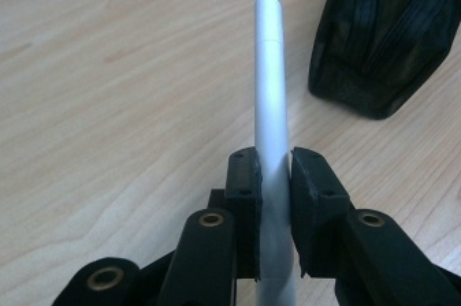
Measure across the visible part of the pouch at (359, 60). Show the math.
Actual span ≈ 6.6 cm
Opposite edges: (311, 60), (442, 60)
Span in pixels = 442 − 311 = 131 px
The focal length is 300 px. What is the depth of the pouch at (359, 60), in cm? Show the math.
Distance = focal length × actual span ÷ span in pixels = 300 × 6.6 ÷ 131 = 15.1 cm
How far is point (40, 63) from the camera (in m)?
0.212
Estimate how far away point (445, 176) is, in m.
0.171
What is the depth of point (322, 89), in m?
0.189
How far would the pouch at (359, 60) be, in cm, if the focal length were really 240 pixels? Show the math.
Distance = focal length × actual span ÷ span in pixels = 240 × 6.6 ÷ 131 = 12.1 cm
